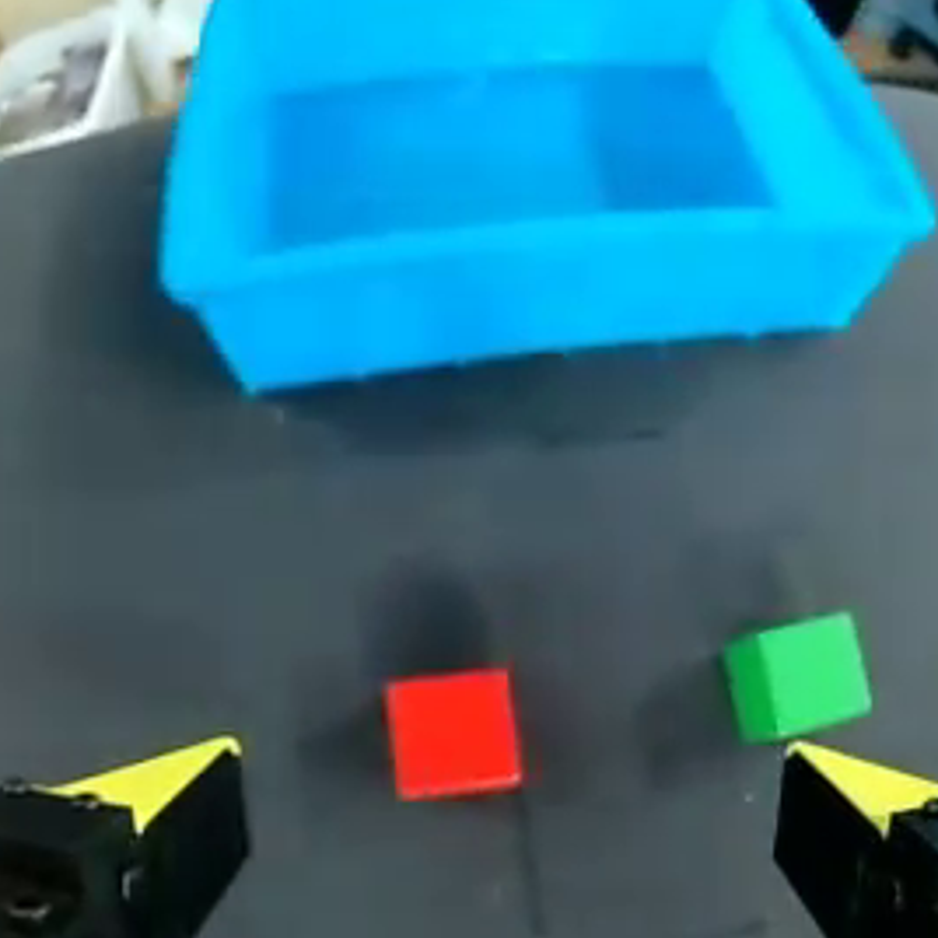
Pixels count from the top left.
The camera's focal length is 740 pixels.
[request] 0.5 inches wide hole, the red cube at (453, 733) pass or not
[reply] no
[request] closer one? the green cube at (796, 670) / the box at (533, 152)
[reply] green cube
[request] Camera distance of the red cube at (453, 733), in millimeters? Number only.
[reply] 177
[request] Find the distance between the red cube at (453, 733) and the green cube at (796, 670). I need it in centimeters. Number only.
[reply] 9.3
